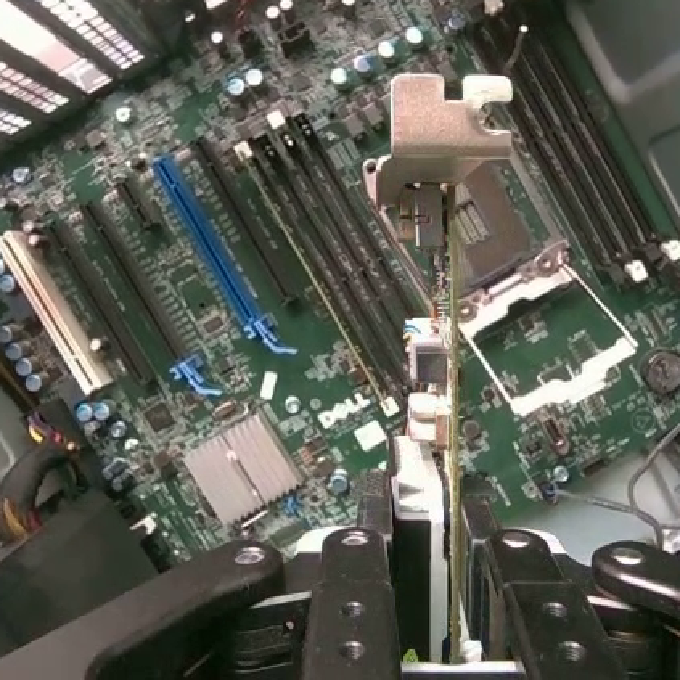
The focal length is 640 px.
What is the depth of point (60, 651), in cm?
7.8
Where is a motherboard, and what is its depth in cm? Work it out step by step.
Location: (204, 262)
Endpoints: (70, 408), (628, 140)
Apparent size = sqrt((628 - 70)^2 + (408 - 140)^2) = 619 px
Real size ≈ 31.0 cm
Distance from the camera = focal length * real size / apparent size = 640 * 31.0 / 619 = 32.1 cm
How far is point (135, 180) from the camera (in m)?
0.310
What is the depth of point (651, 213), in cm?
31.8
